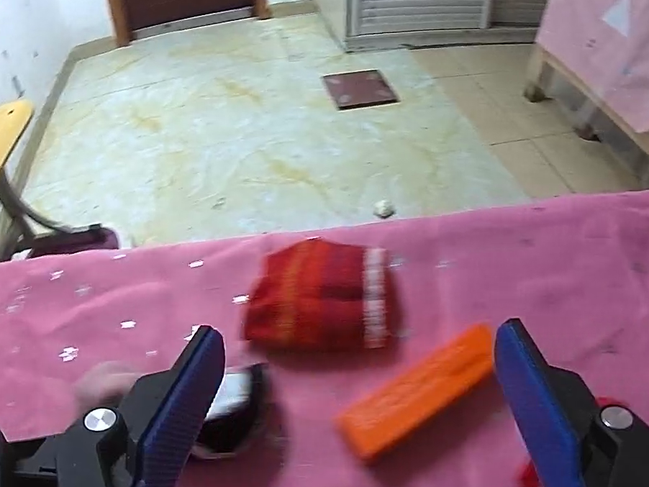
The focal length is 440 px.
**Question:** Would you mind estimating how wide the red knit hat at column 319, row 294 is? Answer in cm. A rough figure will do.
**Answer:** 8

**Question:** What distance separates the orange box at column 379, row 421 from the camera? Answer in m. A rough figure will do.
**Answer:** 0.18

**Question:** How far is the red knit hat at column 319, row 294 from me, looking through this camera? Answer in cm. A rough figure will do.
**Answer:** 23

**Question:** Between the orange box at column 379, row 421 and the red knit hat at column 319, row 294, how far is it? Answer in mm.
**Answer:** 73

